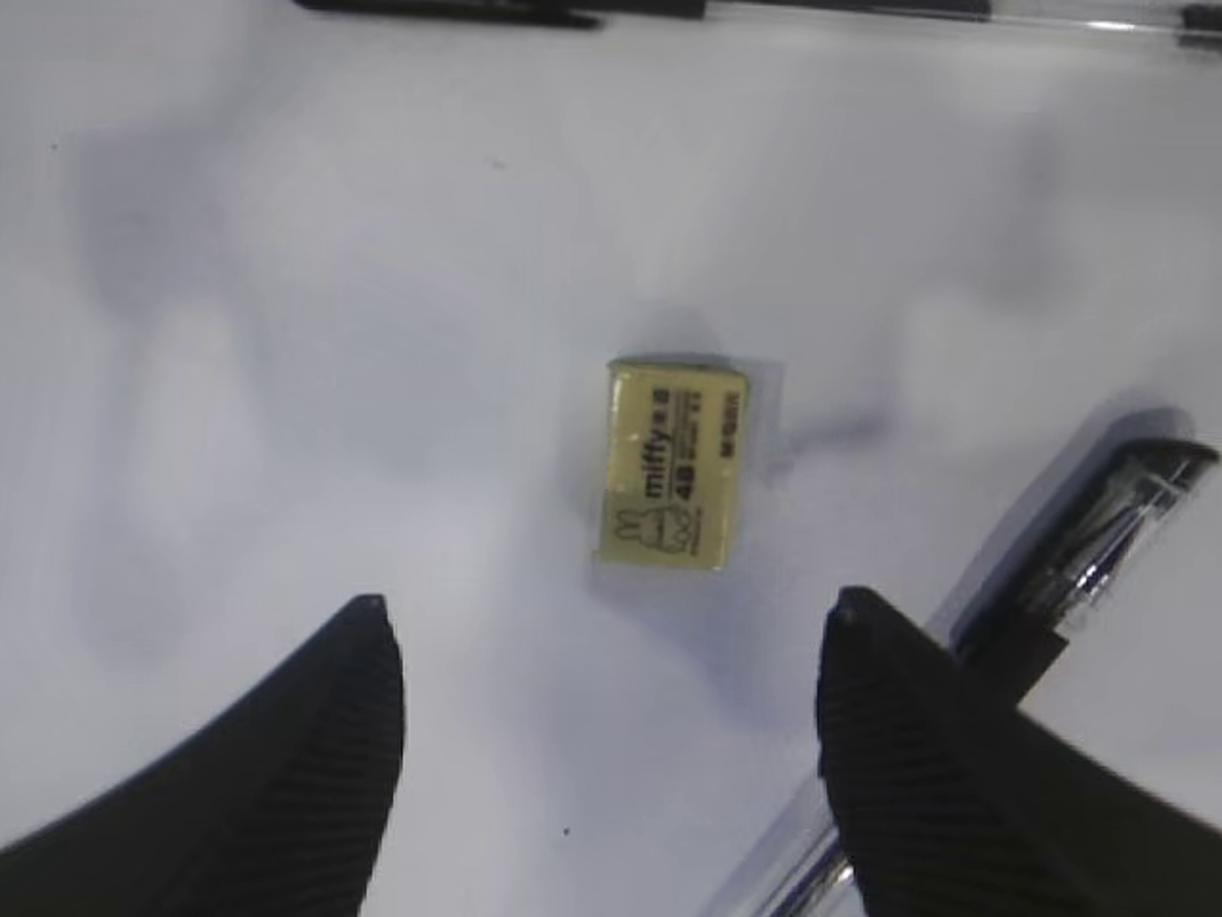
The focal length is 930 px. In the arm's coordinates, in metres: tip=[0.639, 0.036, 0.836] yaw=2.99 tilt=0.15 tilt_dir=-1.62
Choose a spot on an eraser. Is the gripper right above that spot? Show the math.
Eraser: pixel (669, 461)
Going straight down, the gripper lands at: (604, 531)
Error right in the image ≈ 0.010 m
Error up in the image ≈ 0.012 m
Image right, in the arm's axes = (cos(yaw), sin(yaw)) = (cos(2.99), sin(2.99)) = (-0.989, 0.151)
Image up, in the arm's axes = (-sin(yaw), cos(yaw)) = (-0.151, -0.989)
Move = error right × image right + error up × image up = 0.010 × (-0.989, 0.151) + 0.012 × (-0.151, -0.989) = (-0.012, -0.010) m
New position = tip + move = (0.639, 0.036) + (-0.012, -0.010) = (0.627, 0.026) m
Distance to move = √((-0.012)² + (-0.010)²) = 0.016 m
Lined up (within 0.02 m)? 0.016 < 0.02, so yes
